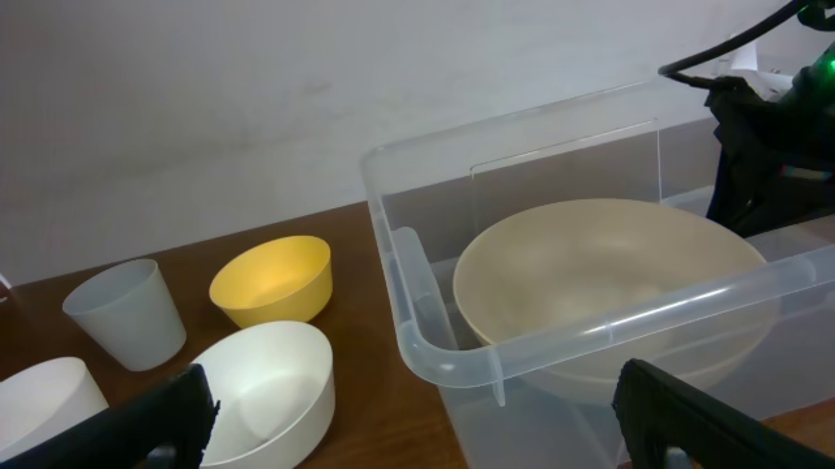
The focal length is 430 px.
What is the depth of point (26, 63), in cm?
51.5
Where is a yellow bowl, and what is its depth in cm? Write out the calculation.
Pixel: (274, 282)
Edge pixels: (210, 288), (330, 275)
Apparent span = √((330 - 210)² + (288 - 275)²) = 121 px
Physical span ≈ 11.4 cm
Depth = focal length · physical span / apparent span = 430 · 11.4 / 121 = 40.5 cm
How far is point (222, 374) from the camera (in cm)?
32.3
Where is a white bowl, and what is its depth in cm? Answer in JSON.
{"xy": [268, 365], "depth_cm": 33.9}
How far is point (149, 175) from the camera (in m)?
0.589
